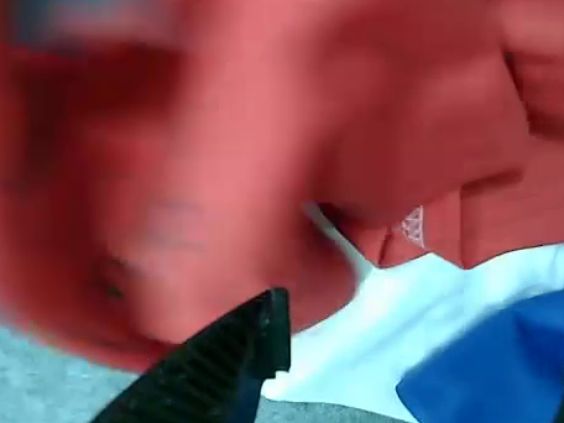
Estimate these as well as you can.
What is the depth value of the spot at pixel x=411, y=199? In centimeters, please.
19.9 cm
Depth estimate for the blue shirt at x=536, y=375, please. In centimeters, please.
22.8 cm
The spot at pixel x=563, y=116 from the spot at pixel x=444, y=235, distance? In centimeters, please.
5.7 cm
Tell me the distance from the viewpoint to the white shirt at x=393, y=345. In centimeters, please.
22.4 cm
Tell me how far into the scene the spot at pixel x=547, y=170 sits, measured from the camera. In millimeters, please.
199 mm
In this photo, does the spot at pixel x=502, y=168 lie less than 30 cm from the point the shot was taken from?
Yes
